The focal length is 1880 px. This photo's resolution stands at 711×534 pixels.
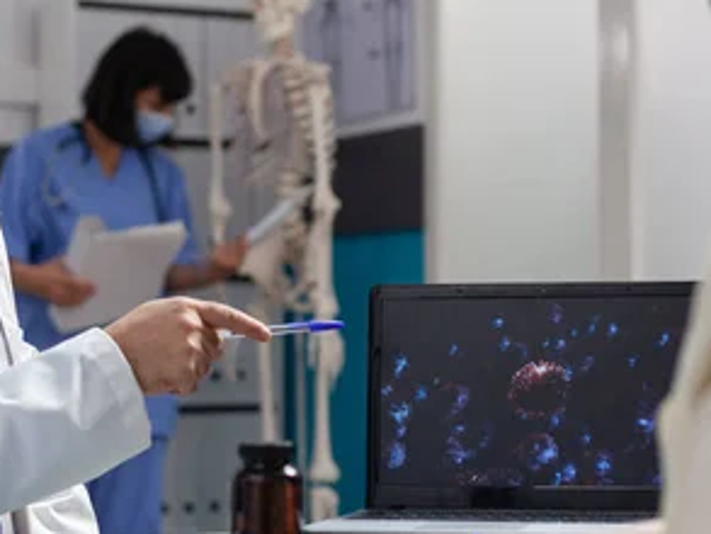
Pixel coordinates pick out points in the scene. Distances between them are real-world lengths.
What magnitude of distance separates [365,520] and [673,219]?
1612 mm

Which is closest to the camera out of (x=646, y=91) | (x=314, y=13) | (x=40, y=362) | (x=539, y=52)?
(x=40, y=362)

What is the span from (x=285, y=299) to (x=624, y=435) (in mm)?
2682

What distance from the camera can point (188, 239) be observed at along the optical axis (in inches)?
184

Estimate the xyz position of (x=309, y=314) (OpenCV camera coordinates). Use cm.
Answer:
(-11, 11, 446)

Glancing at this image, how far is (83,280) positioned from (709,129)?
160 cm

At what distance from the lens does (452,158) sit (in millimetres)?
3946

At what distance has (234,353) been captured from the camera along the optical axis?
4.81 metres

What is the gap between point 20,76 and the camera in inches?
190

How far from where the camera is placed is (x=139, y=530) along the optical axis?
426 cm

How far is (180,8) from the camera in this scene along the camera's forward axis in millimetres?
4916

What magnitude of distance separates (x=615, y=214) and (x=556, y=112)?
2.41 ft

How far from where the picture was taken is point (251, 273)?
4.35m

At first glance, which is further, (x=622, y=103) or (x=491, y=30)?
(x=491, y=30)

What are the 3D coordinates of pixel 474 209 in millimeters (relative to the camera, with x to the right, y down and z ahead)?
(251, -120, 3974)

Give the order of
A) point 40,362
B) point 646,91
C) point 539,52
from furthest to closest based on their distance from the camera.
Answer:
1. point 539,52
2. point 646,91
3. point 40,362

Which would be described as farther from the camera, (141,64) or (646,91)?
(141,64)

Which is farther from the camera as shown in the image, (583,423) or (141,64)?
(141,64)

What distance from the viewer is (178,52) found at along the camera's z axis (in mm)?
4477

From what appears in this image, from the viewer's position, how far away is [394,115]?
175 inches

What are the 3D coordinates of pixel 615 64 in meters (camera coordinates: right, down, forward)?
(0.44, -0.35, 3.21)

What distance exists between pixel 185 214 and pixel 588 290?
9.34 feet

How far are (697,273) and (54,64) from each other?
7.14 ft
